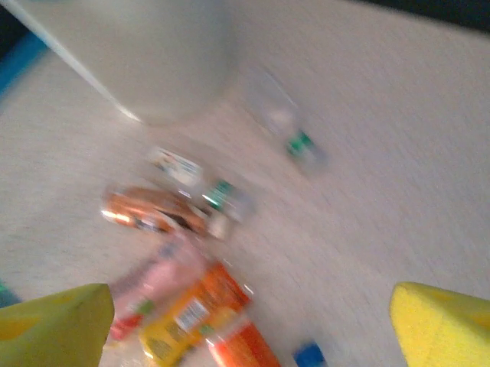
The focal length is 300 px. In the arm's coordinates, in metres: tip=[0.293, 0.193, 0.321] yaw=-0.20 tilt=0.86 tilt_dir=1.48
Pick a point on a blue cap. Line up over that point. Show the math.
Blue cap: at (308, 355)
Going straight down, the gripper lands at: (281, 307)
Error right in the picture ≈ 0.027 m
Error up in the picture ≈ -0.050 m
Picture right, in the arm's axes = (cos(yaw), sin(yaw)) = (cos(-0.20), sin(-0.20)) = (0.980, -0.199)
Picture up, in the arm's axes = (-sin(yaw), cos(yaw)) = (0.199, 0.980)
Move = error right × picture right + error up × picture up = 0.027 × (0.980, -0.199) + (-0.050) × (0.199, 0.980) = (0.017, -0.054) m
New position = tip + move = (0.293, 0.193) + (0.017, -0.054) = (0.310, 0.139) m
Distance to move = √(0.017² + (-0.054)²) = 0.057 m
Lined up before moving (within 0.02 m)? 0.057 ≥ 0.02, so no
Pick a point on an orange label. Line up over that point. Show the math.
Orange label: at (246, 349)
Going straight down, the gripper lands at: (281, 307)
Error right in the picture ≈ -0.037 m
Error up in the picture ≈ -0.042 m
Picture right, in the arm's axes = (cos(yaw), sin(yaw)) = (cos(-0.20), sin(-0.20)) = (0.980, -0.199)
Picture up, in the arm's axes = (-sin(yaw), cos(yaw)) = (0.199, 0.980)
Move = error right × picture right + error up × picture up = -0.037 × (0.980, -0.199) + (-0.042) × (0.199, 0.980) = (-0.045, -0.034) m
New position = tip + move = (0.293, 0.193) + (-0.045, -0.034) = (0.248, 0.159) m
Distance to move = √((-0.045)² + (-0.034)²) = 0.056 m
Lined up before moving (within 0.02 m)? 0.056 ≥ 0.02, so no
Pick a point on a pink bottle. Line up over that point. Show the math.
Pink bottle: at (178, 265)
Going straight down, the gripper lands at: (281, 307)
Error right in the picture ≈ -0.113 m
Error up in the picture ≈ 0.044 m
Picture right, in the arm's axes = (cos(yaw), sin(yaw)) = (cos(-0.20), sin(-0.20)) = (0.980, -0.199)
Picture up, in the arm's axes = (-sin(yaw), cos(yaw)) = (0.199, 0.980)
Move = error right × picture right + error up × picture up = -0.113 × (0.980, -0.199) + 0.044 × (0.199, 0.980) = (-0.102, 0.066) m
New position = tip + move = (0.293, 0.193) + (-0.102, 0.066) = (0.191, 0.259) m
Distance to move = √((-0.102)² + 0.066²) = 0.121 m
Lined up before moving (within 0.02 m)? 0.121 ≥ 0.02, so no
